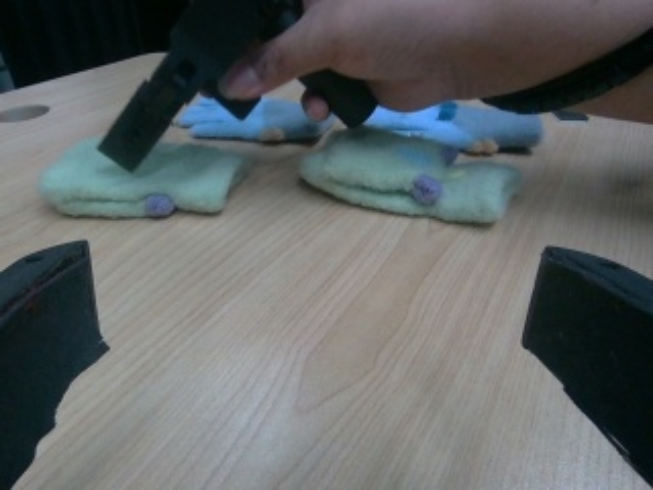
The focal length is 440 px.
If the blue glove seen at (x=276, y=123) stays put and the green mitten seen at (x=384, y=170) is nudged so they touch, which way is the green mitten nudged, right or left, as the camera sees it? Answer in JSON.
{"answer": "left"}
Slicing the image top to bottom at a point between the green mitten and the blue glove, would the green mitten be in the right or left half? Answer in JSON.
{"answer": "right"}
